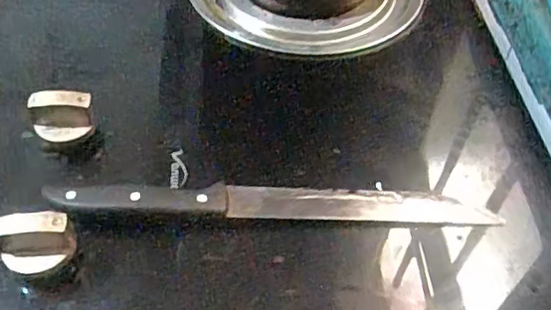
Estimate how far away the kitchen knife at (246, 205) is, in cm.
35.5
